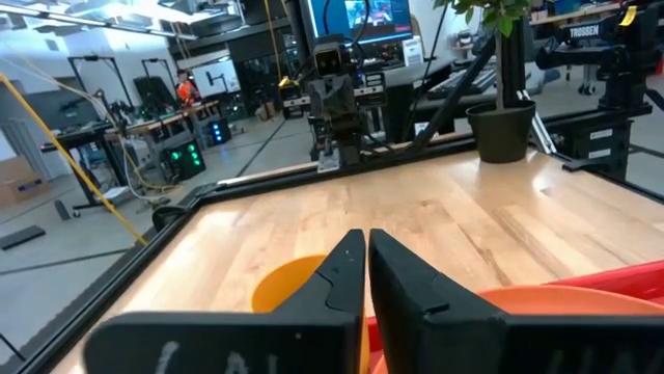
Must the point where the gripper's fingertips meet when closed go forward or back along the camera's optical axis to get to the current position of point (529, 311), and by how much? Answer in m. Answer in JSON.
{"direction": "forward", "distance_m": 0.168}

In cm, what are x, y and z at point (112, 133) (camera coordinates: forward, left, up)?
(385.1, 257.1, 65.5)

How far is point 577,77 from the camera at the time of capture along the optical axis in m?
4.384

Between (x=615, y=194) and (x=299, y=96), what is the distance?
1.651 feet

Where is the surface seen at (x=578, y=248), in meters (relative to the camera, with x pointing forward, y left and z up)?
(0.361, -0.265, -0.064)

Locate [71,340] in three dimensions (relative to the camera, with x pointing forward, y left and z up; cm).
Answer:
(40.1, 31.9, -18.1)

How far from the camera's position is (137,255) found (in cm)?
56.9

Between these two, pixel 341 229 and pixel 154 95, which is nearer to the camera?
pixel 341 229

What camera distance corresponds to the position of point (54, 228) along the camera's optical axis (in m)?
3.825

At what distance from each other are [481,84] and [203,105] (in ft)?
16.378

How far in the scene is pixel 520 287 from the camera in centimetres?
28.9

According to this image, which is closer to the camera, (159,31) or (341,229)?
(341,229)

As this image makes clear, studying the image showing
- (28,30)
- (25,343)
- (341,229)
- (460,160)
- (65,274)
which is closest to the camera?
(341,229)

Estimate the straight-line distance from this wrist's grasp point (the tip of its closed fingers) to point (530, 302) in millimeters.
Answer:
243

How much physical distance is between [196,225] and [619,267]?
66.5cm

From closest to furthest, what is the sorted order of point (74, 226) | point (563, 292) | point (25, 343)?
point (563, 292) < point (25, 343) < point (74, 226)

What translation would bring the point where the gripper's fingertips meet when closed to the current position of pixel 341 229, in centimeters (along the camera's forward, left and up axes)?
(42.0, -0.1, -4.2)

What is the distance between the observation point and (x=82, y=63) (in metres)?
4.356

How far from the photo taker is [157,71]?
499.1 centimetres

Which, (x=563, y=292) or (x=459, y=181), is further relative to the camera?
(x=459, y=181)

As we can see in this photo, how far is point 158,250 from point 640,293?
2.167ft

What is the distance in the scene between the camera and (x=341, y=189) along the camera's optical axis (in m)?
0.692

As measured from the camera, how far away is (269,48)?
5.286 m

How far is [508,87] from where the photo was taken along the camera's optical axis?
0.664 metres

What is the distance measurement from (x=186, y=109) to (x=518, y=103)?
5.061 meters

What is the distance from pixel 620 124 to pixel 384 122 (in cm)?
58.9

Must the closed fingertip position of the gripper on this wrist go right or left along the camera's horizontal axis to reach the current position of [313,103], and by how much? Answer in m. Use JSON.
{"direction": "left", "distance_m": 0.045}
